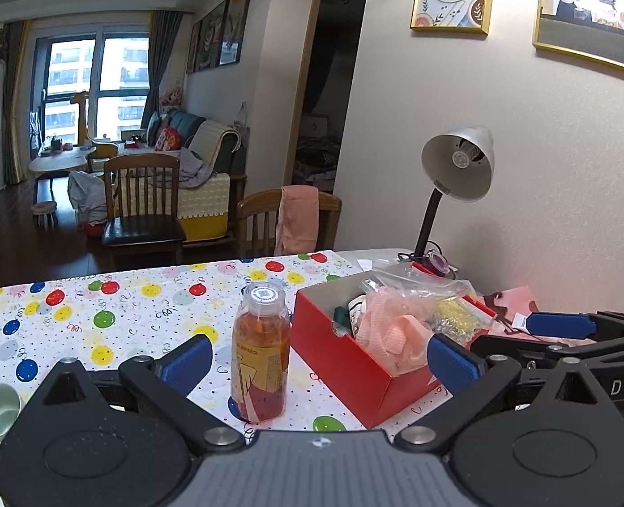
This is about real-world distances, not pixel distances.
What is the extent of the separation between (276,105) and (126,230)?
123.0cm

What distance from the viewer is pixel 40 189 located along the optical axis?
2.598m

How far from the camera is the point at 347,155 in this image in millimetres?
1264

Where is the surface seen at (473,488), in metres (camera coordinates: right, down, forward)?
(0.026, 0.038, 0.040)

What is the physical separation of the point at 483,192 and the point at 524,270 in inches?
13.08

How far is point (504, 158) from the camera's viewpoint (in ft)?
2.396

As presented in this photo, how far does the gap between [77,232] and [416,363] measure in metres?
2.781

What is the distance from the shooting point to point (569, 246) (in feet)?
1.994

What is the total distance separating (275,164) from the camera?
224.9 centimetres

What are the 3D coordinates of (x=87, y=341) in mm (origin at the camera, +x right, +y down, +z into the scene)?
(-366, 142, 441)

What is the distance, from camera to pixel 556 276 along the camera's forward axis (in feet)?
2.113

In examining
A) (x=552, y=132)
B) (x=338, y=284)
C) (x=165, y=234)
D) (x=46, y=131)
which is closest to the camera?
(x=338, y=284)

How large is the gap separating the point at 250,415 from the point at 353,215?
1.004m

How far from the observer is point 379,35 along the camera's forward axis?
39.68 inches

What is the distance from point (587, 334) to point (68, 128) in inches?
199.84

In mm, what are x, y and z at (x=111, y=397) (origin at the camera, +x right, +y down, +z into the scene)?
(-59, 42, 79)

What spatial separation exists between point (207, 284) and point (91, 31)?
4.661m

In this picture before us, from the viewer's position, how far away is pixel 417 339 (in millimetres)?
402

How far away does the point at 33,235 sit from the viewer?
6.877 feet

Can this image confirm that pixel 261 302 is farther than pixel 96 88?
No

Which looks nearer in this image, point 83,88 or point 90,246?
point 90,246

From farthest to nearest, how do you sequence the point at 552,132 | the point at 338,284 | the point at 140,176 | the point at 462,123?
1. the point at 140,176
2. the point at 462,123
3. the point at 552,132
4. the point at 338,284

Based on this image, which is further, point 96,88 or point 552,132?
point 96,88
